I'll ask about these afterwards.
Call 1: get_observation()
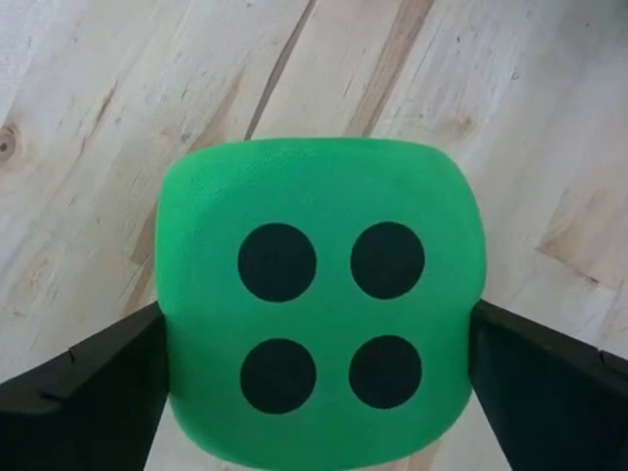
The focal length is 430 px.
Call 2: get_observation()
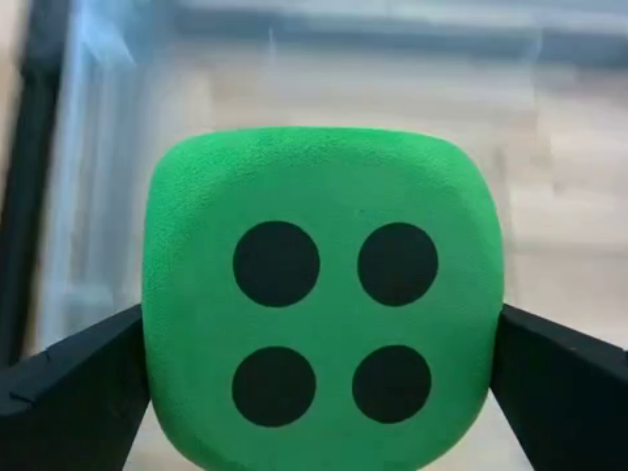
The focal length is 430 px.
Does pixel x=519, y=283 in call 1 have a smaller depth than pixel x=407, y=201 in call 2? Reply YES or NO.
NO
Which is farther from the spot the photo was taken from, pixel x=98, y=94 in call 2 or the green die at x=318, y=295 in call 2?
Pixel x=98, y=94 in call 2
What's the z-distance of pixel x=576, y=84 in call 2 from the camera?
~32.1 cm
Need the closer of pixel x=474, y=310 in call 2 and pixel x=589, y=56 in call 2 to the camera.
Pixel x=474, y=310 in call 2
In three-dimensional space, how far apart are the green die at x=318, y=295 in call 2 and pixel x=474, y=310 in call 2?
~3.2 cm
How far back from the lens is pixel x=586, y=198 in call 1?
~19.2 cm
